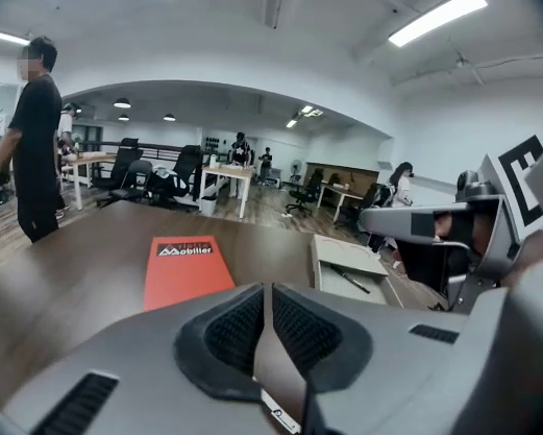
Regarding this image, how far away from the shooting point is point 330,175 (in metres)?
5.09

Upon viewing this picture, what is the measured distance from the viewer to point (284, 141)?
512.8 cm

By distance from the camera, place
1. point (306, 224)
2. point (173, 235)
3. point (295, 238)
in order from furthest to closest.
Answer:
1. point (306, 224)
2. point (295, 238)
3. point (173, 235)

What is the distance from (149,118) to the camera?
370.5 cm

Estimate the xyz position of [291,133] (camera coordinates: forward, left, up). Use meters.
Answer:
(5.037, -0.711, 2.939)

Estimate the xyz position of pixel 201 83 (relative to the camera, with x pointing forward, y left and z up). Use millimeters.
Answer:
(1916, 1119, 2161)

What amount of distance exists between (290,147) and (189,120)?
351.4 cm

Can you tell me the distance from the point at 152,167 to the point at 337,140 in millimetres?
5199

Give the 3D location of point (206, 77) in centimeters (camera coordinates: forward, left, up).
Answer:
(181.1, 99.0, 217.0)

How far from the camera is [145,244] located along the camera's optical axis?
0.37m

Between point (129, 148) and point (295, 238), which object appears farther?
point (129, 148)

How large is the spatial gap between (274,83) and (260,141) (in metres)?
3.21

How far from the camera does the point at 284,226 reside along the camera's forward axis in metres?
2.66

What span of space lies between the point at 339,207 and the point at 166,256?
3576mm

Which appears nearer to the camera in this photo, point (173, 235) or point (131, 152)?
point (173, 235)

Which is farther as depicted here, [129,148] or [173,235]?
[129,148]

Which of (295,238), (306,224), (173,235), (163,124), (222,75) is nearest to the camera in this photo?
(173,235)

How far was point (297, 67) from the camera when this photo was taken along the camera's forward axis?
6.127 feet

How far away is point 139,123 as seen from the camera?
3.69 m

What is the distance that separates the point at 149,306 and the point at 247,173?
2.56 meters

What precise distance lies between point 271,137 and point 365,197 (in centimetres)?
365.5

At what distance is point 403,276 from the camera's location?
72.10 inches

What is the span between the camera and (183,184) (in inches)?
80.74
